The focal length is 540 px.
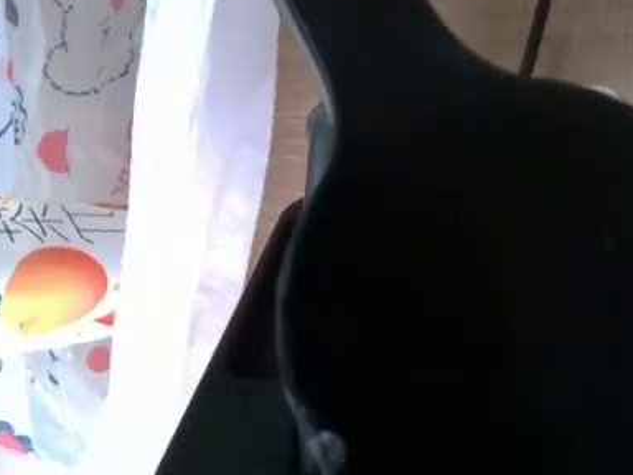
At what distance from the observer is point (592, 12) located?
0.191 metres

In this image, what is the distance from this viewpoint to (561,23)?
0.198 m

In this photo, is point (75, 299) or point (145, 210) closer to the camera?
point (145, 210)

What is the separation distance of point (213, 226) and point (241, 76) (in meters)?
0.057

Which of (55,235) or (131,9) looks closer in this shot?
(55,235)

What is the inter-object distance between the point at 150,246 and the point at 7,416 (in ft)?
0.572

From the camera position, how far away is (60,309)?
0.769 feet

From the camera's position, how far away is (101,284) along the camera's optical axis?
0.244 metres

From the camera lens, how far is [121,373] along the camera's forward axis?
0.734 feet

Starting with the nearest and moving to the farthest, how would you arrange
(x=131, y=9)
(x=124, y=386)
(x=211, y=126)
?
(x=211, y=126)
(x=124, y=386)
(x=131, y=9)

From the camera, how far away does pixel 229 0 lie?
164mm

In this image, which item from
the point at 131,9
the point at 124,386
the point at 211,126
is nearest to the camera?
the point at 211,126

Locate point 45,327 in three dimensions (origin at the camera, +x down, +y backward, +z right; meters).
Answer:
(0.038, -0.235, -0.114)

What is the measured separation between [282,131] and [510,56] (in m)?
0.116

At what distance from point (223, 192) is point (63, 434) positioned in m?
0.206

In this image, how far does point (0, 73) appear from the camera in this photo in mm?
255

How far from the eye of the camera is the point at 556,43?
0.199m

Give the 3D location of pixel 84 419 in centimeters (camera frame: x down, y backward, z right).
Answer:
(10.9, -32.9, -13.7)

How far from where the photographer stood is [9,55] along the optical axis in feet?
0.843

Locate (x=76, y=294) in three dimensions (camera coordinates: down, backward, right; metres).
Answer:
(0.024, -0.236, -0.101)

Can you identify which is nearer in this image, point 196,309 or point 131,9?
point 196,309
